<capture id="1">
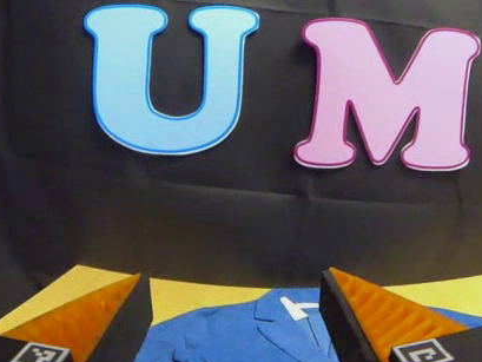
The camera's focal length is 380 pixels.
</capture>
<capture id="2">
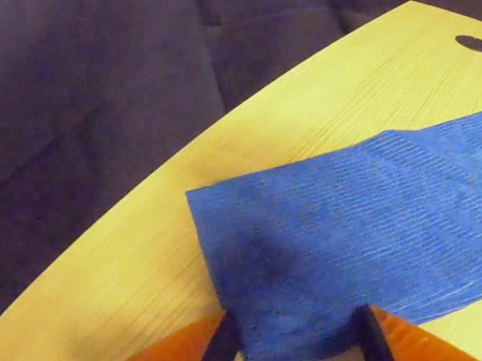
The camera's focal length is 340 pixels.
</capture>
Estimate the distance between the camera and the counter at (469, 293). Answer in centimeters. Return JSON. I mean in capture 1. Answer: {"estimate_cm": 63}
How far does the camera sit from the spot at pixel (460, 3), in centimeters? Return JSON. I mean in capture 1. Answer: {"estimate_cm": 51}
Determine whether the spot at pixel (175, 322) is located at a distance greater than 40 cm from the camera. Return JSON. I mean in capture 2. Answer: {"estimate": false}
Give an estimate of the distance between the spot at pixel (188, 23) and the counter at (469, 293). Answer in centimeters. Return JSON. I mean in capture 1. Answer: {"estimate_cm": 78}
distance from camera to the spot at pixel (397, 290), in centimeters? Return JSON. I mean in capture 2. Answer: {"estimate_cm": 15}
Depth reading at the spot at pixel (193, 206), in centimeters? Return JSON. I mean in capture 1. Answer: {"estimate_cm": 68}
